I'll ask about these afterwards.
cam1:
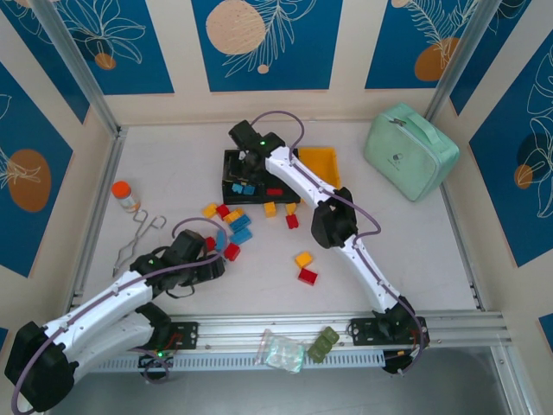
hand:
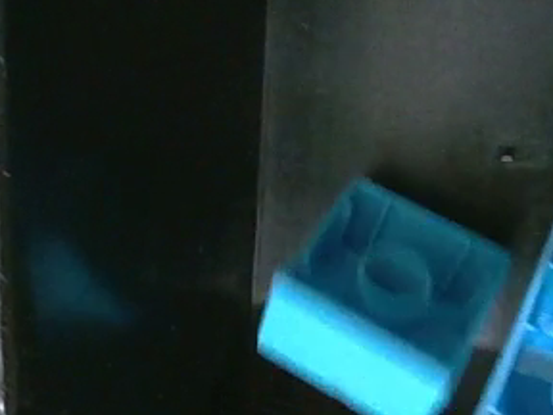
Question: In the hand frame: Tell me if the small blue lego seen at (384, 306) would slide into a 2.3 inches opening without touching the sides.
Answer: Yep

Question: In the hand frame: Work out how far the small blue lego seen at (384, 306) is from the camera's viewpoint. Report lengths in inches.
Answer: 4.9 inches

